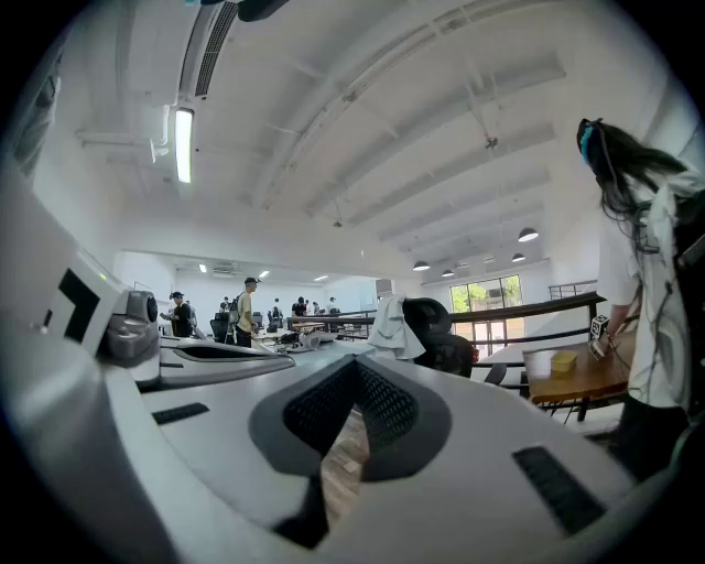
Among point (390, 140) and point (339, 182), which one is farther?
point (339, 182)

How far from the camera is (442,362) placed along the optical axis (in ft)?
1.991

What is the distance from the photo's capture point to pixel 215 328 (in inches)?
123.44

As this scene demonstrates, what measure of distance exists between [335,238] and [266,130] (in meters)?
3.596

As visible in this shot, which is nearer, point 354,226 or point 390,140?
point 390,140

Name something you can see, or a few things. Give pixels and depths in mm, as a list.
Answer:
- pale cloth (391,327): 666 mm

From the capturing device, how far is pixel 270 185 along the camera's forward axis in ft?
9.754

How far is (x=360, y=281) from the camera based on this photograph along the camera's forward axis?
6603 mm

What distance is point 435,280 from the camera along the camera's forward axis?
687.2cm

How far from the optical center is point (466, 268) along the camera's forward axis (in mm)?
6576

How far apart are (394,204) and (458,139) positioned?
2265 millimetres

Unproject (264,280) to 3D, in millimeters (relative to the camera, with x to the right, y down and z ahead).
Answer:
(-3572, 182, 6120)

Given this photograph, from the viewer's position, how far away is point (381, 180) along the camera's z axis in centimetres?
362.5

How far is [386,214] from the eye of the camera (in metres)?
5.028

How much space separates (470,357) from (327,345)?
1601 mm

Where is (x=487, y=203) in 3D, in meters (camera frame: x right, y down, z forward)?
(3.874, -2.123, 3.869)

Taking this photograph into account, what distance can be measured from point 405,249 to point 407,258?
1.738ft

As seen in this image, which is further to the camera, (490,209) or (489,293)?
(489,293)
